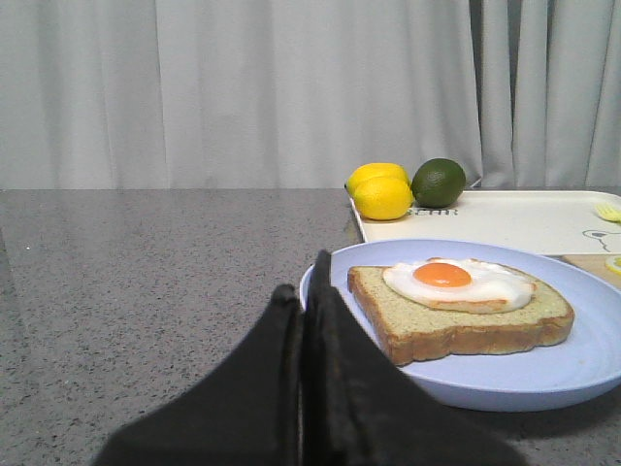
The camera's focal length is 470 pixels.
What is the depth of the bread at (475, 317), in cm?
30.7
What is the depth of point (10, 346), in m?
0.329
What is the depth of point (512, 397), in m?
0.233
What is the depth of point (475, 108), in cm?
75.7
